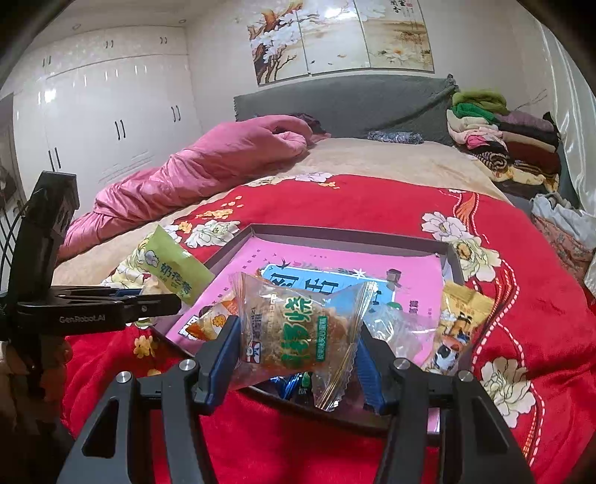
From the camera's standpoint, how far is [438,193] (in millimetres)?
458

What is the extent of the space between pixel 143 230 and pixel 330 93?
75.04 inches

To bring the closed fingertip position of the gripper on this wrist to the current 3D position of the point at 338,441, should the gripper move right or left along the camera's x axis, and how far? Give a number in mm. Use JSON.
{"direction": "right", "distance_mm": 27}

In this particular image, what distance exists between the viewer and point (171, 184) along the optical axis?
649mm

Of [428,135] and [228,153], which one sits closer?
[228,153]

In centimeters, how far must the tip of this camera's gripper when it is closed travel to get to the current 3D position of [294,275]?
15.9

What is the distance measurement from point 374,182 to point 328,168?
0.956ft

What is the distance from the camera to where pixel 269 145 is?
30.95 inches

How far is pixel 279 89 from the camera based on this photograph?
1797 mm

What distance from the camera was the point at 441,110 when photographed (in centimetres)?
127.2

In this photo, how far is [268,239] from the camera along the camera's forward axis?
14.15 inches

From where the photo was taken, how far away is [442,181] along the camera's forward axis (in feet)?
1.862

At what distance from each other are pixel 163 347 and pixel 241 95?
2.740m

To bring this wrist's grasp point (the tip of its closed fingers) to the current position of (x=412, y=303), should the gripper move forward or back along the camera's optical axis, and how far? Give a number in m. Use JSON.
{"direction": "forward", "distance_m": 0.085}

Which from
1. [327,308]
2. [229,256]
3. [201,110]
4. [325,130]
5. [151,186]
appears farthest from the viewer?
[201,110]

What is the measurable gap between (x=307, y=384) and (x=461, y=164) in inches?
42.13

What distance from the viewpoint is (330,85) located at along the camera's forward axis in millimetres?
1595

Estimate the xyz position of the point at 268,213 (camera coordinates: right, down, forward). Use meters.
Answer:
(-0.056, -0.097, 0.461)

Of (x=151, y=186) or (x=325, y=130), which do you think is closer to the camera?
(x=151, y=186)

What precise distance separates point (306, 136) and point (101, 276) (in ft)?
4.413

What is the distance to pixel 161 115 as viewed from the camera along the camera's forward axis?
1.910 metres

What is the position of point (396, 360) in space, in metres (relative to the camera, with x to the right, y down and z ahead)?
(0.037, 0.037, 0.073)

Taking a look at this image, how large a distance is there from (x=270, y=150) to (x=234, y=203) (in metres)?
0.392

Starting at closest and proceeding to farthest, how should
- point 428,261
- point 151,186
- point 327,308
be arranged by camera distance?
1. point 327,308
2. point 428,261
3. point 151,186

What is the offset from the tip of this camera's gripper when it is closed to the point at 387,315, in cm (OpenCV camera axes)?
(5.7, -0.2, 0.5)

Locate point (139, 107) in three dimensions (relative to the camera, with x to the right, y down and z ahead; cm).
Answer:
(-170.6, -167.5, 162.1)

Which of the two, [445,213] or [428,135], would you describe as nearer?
[445,213]
